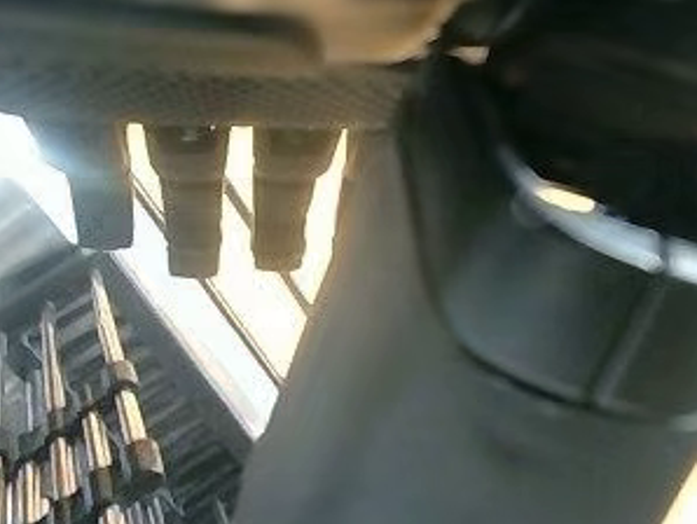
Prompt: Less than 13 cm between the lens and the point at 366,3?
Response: Yes.

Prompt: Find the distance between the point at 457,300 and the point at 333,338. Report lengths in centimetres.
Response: 1.3 cm.

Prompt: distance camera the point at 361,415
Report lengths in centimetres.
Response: 6.2 cm.

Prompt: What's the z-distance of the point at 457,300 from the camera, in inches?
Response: 2.2 in.

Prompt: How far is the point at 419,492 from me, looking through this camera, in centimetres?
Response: 6.3 cm.

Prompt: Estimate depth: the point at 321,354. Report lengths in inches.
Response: 2.6 in.

